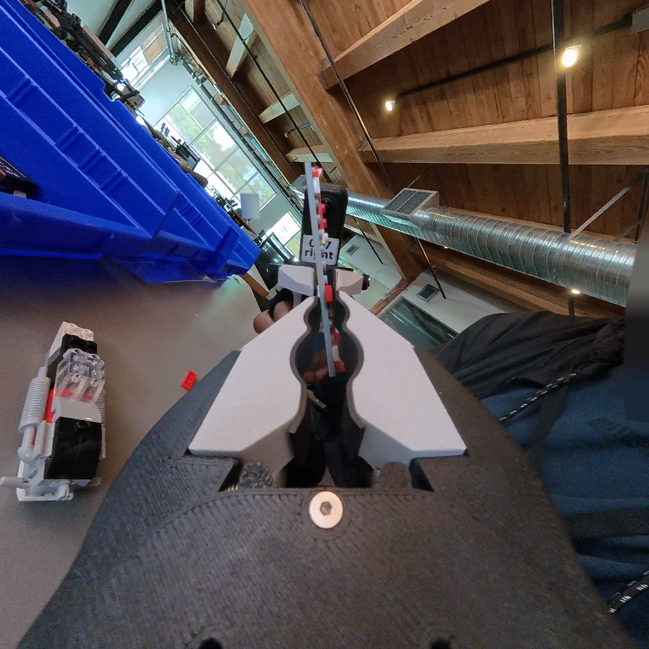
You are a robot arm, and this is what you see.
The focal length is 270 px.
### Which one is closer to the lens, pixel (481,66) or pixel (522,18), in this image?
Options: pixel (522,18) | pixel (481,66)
pixel (522,18)

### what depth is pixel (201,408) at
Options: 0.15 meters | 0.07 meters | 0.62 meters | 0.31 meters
0.07 meters

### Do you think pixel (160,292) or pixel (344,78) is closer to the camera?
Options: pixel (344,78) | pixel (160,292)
pixel (160,292)

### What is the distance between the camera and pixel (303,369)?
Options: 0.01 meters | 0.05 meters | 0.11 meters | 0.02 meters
0.11 meters

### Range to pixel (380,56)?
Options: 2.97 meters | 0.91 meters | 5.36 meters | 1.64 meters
2.97 meters

